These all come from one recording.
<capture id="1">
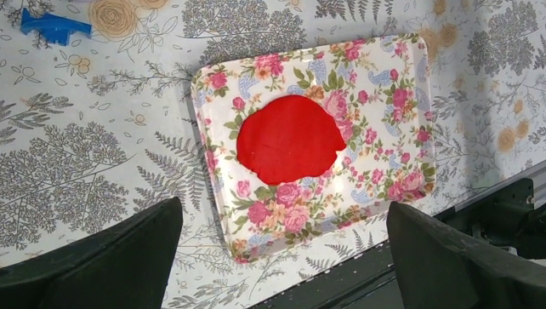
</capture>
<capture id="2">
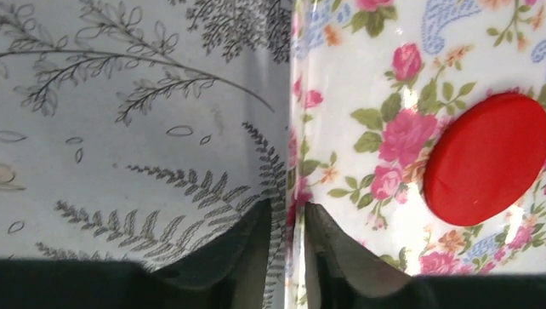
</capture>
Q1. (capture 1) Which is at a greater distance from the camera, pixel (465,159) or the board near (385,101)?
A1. Pixel (465,159)

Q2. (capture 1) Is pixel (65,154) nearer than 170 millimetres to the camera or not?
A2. Nope

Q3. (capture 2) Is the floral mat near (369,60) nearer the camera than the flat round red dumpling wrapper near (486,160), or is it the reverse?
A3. The floral mat

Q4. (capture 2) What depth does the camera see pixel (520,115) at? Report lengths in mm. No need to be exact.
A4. About 150 millimetres

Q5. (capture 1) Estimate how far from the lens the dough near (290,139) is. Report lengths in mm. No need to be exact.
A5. About 407 millimetres

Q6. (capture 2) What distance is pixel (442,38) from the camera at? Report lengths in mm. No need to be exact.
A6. About 131 millimetres

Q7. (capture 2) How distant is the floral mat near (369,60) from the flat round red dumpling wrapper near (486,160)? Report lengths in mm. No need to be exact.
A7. About 75 millimetres

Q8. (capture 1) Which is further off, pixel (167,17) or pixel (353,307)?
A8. Pixel (353,307)

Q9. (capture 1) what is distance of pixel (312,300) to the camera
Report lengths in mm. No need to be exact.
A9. About 456 millimetres

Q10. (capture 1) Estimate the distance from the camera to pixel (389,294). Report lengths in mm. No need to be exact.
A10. About 501 millimetres

